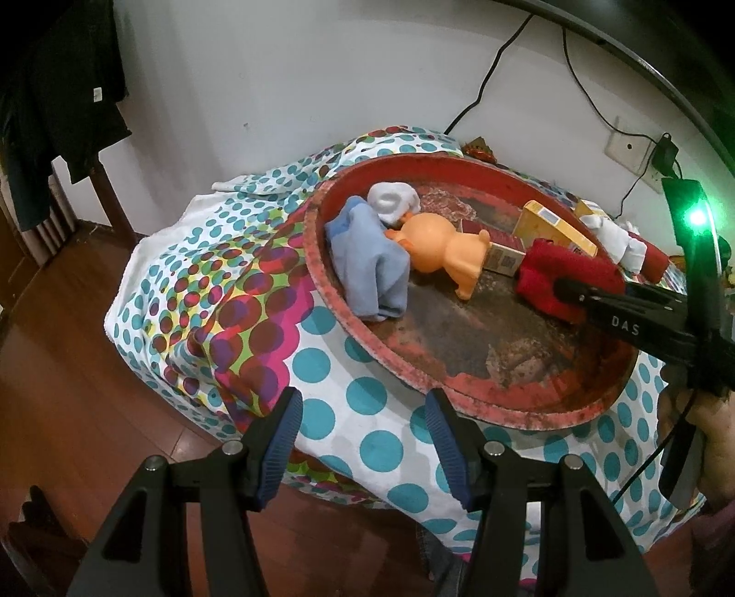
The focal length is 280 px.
**Question:** What distance separates pixel <220, 127> from the camera?
**Answer:** 52.3 centimetres.

**Question:** At what distance from the camera does pixel <483, 313> appear?
**Answer:** 20.9 centimetres.

**Question:** Let me know the depth of pixel <560, 187>.
**Answer:** 39.8 centimetres.

**Question:** I'd like the distance from the camera to pixel <402, 231>.
**Answer:** 20.7 centimetres.

**Question:** What's farther from the viewpoint: pixel <164, 142> or pixel <379, 428>?
**Answer:** Pixel <164, 142>.

**Question:** Say the depth of pixel <489, 199>.
**Answer:** 32.1 centimetres.

